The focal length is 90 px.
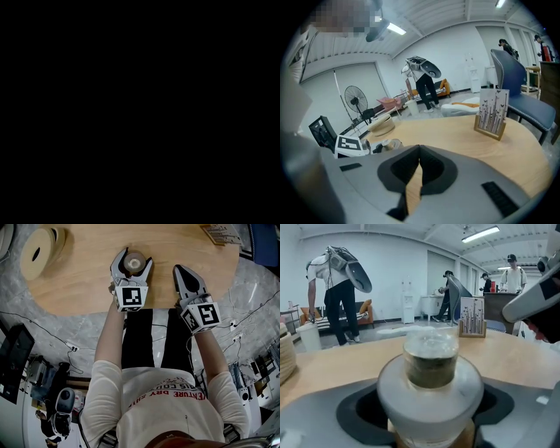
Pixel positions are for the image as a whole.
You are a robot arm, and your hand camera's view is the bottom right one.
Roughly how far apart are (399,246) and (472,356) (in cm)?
364.4

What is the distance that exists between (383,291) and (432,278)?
1957 mm

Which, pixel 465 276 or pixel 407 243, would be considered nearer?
pixel 407 243

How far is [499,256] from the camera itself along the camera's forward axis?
8.326ft

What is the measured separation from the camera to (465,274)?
397.6 centimetres

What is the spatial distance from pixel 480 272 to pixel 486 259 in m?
1.089

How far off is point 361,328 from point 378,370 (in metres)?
2.449

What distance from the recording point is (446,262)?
3327mm

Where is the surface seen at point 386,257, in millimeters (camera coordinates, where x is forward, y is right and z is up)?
(2270, -1043, 2311)

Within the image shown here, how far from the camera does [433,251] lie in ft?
9.294

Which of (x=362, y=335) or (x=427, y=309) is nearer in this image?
(x=362, y=335)

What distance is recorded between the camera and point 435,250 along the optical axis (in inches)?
112.17

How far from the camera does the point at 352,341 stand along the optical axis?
138.4 cm

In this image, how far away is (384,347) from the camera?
0.261m

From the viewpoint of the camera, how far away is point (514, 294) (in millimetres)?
762

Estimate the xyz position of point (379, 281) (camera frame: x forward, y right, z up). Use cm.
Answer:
(243.1, -119.3, 157.3)

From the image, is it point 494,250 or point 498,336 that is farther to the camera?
point 494,250
